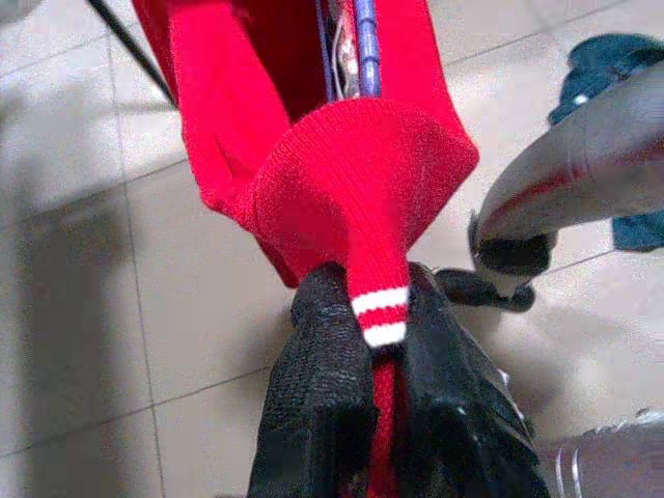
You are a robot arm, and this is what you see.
distance camera the point at (x=542, y=53)
No need to be exact.
1024 mm
distance camera the point at (x=332, y=110)
No need to be exact.
73 mm
distance camera the point at (x=523, y=300)
No need to be exact.
783 mm
distance camera the point at (x=397, y=163)
No need to be exact.
73 mm
distance camera the point at (x=523, y=205)
No need to be exact.
405 mm
distance camera the point at (x=277, y=210)
No need to be exact.
88 mm
